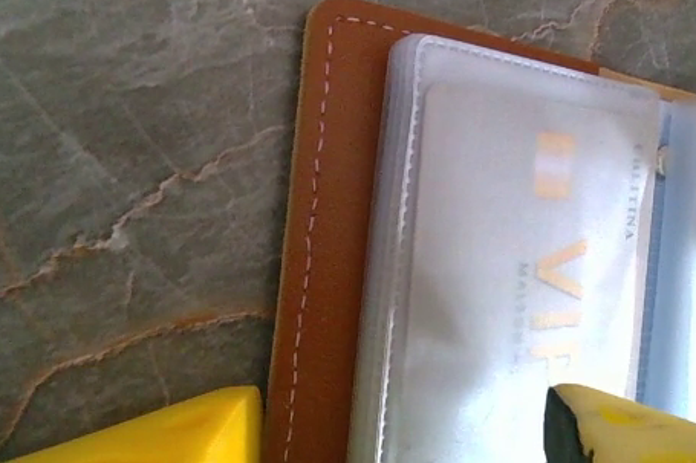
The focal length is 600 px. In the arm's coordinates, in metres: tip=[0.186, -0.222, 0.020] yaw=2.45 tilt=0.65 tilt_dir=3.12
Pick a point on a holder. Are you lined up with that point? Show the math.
Holder: at (323, 286)
Going straight down, the gripper lands at: (413, 417)
Gap right in the image ≈ -0.010 m
Gap up in the image ≈ 0.020 m
Image right, in the arm's axes = (cos(yaw), sin(yaw)) = (cos(2.45), sin(2.45)) = (-0.770, 0.638)
Image up, in the arm's axes = (-sin(yaw), cos(yaw)) = (-0.638, -0.770)
Move = gap right × image right + gap up × image up = -0.010 × (-0.770, 0.638) + 0.020 × (-0.638, -0.770) = (-0.005, -0.022) m
New position = tip + move = (0.186, -0.222) + (-0.005, -0.022) = (0.181, -0.244) m
Distance to move = √((-0.005)² + (-0.022)²) = 0.023 m
Lined up (within 0.02 m)? 0.023 ≥ 0.02, so no
